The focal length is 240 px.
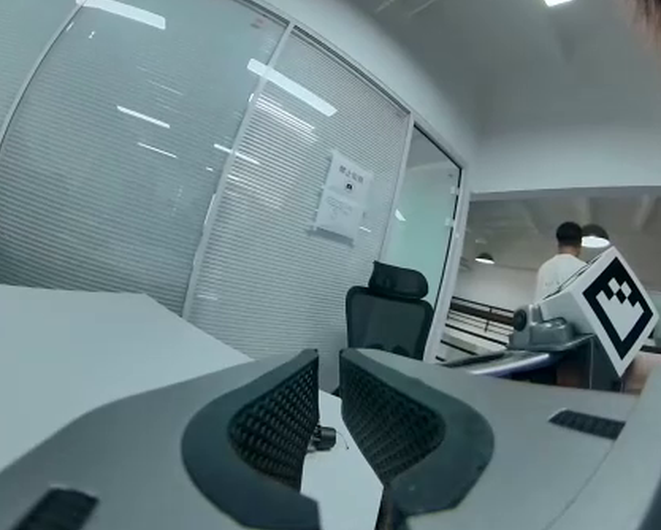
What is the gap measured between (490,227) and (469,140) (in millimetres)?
2072

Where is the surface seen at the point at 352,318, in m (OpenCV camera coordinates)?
(0.103, 0.247, 1.103)

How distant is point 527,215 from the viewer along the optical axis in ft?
9.601

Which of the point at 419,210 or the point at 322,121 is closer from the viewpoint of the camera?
the point at 322,121

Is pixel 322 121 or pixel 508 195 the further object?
pixel 508 195

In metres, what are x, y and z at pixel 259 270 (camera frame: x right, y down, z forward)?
(-0.350, 0.031, 1.150)

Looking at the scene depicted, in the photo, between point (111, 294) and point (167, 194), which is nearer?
point (111, 294)

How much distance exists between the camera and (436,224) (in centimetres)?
205.5

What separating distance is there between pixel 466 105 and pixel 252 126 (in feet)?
8.114

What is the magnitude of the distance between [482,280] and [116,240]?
4778 millimetres

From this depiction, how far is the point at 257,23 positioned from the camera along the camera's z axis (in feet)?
2.881

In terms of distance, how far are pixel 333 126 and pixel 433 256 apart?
1443 mm

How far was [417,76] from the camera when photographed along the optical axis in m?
1.618

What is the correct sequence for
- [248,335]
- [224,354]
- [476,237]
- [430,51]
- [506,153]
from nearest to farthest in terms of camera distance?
1. [224,354]
2. [248,335]
3. [430,51]
4. [506,153]
5. [476,237]

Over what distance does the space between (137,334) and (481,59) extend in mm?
3466

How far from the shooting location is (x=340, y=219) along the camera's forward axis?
1.369m

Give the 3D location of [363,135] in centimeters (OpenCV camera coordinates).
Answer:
(21.9, -82.5, 138.7)

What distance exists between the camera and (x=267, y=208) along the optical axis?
1.123 metres

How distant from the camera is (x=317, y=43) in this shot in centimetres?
108.5

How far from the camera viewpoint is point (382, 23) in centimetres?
133.2

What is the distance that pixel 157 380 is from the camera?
15.88 inches

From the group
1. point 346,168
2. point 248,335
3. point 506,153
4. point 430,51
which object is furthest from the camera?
point 506,153

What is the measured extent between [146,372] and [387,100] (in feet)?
6.333
